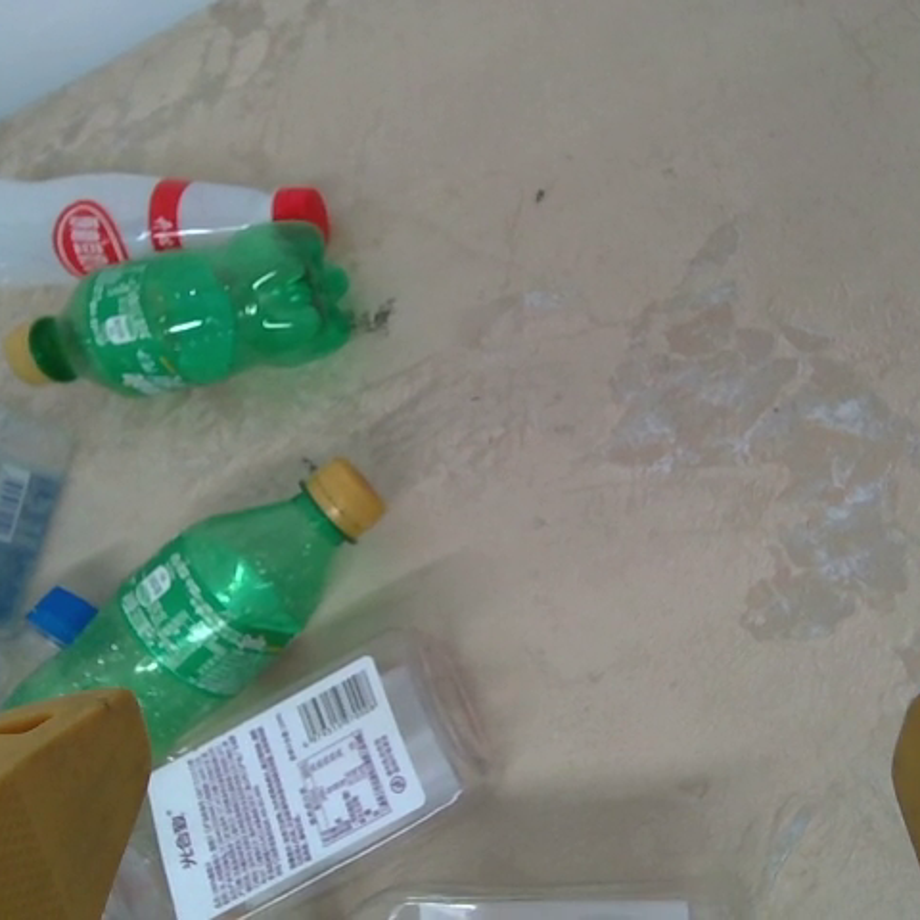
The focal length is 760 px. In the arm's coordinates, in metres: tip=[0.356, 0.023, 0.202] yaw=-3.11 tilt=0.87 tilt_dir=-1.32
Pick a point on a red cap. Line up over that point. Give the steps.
Red cap: pixel (296, 202)
Where the gripper would land: (658, 744)
Error right in the picture ≈ -0.150 m
Error up in the picture ≈ 0.236 m
Picture right, in the arm's axes = (cos(yaw), sin(yaw)) = (cos(-3.11), sin(-3.11)) = (-1.000, -0.032)
Picture up, in the arm's axes = (-sin(yaw), cos(yaw)) = (0.032, -1.000)
Move = error right * picture right + error up * picture up = -0.150 * (-1.000, -0.032) + 0.236 * (0.032, -1.000) = (0.158, -0.231) m
New position = tip + move = (0.356, 0.023) + (0.158, -0.231) = (0.514, -0.208) m
Distance to move = sqrt(0.158^2 + (-0.231)^2) = 0.280 m
Lined up before moving (within 0.02 m)? 0.280 >= 0.02, so no
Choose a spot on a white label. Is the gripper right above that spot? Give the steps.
White label: pixel (286, 790)
Where the gripper would land: (658, 744)
Error right in the picture ≈ -0.120 m
Error up in the picture ≈ -0.015 m
Picture right, in the arm's axes = (cos(yaw), sin(yaw)) = (cos(-3.11), sin(-3.11)) = (-1.000, -0.032)
Picture up, in the arm's axes = (-sin(yaw), cos(yaw)) = (0.032, -1.000)
Move = error right * picture right + error up * picture up = -0.120 * (-1.000, -0.032) + (-0.015) * (0.032, -1.000) = (0.120, 0.019) m
New position = tip + move = (0.356, 0.023) + (0.120, 0.019) = (0.476, 0.042) m
Distance to move = sqrt(0.120^2 + 0.019^2) = 0.121 m
Lined up (within 0.02 m)? 0.121 >= 0.02, so no
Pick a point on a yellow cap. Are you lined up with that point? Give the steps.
Yellow cap: pixel (342, 493)
Where the gripper would land: (658, 744)
Error right in the picture ≈ -0.106 m
Error up in the picture ≈ 0.085 m
Picture right, in the arm's axes = (cos(yaw), sin(yaw)) = (cos(-3.11), sin(-3.11)) = (-1.000, -0.032)
Picture up, in the arm's axes = (-sin(yaw), cos(yaw)) = (0.032, -1.000)
Move = error right * picture right + error up * picture up = -0.106 * (-1.000, -0.032) + 0.085 * (0.032, -1.000) = (0.109, -0.082) m
New position = tip + move = (0.356, 0.023) + (0.109, -0.082) = (0.465, -0.059) m
Distance to move = sqrt(0.109^2 + (-0.082)^2) = 0.136 m
Lined up (within 0.02 m)? 0.136 >= 0.02, so no
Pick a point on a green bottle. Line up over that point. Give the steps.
Green bottle: pixel (177, 321)
Where the gripper would land: (658, 744)
Error right in the picture ≈ -0.182 m
Error up in the picture ≈ 0.163 m
Picture right, in the arm's axes = (cos(yaw), sin(yaw)) = (cos(-3.11), sin(-3.11)) = (-1.000, -0.032)
Picture up, in the arm's axes = (-sin(yaw), cos(yaw)) = (0.032, -1.000)
Move = error right * picture right + error up * picture up = -0.182 * (-1.000, -0.032) + 0.163 * (0.032, -1.000) = (0.187, -0.157) m
New position = tip + move = (0.356, 0.023) + (0.187, -0.157) = (0.543, -0.134) m
Distance to move = sqrt(0.187^2 + (-0.157)^2) = 0.244 m
Lined up before moving (within 0.02 m)? 0.244 >= 0.02, so no
